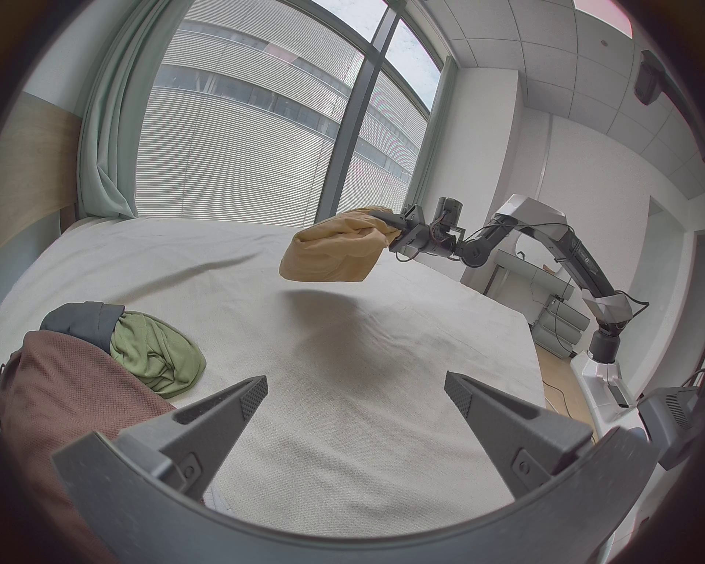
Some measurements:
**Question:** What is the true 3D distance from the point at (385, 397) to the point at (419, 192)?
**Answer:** 7.0 feet

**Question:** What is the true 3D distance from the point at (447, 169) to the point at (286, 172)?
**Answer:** 5.6 feet

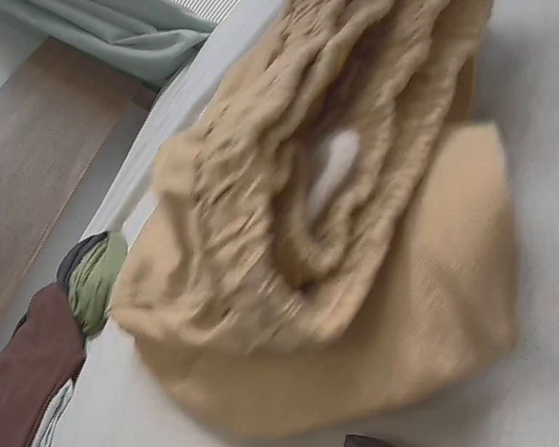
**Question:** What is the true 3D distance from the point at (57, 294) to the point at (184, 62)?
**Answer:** 3.0 feet

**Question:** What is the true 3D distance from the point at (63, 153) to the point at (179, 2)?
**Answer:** 2.0 feet

